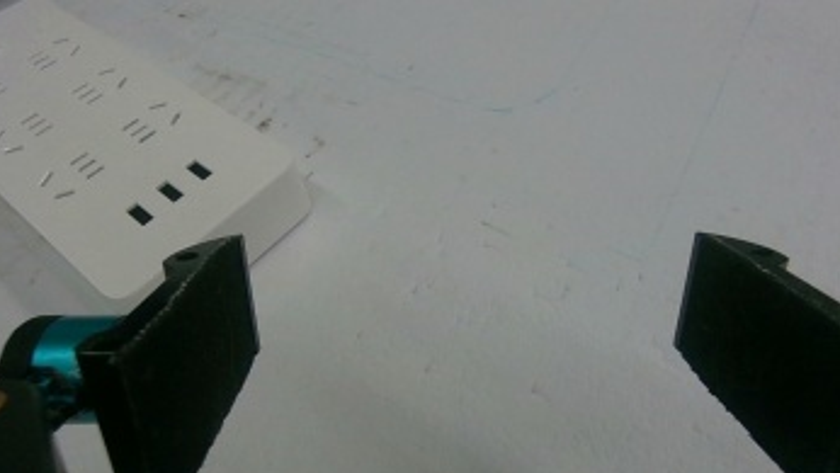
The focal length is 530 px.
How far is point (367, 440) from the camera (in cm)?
17.7
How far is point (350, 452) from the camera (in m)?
0.175
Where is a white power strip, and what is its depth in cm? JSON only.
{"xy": [137, 175], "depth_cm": 20.8}
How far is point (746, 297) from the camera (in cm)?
8.5
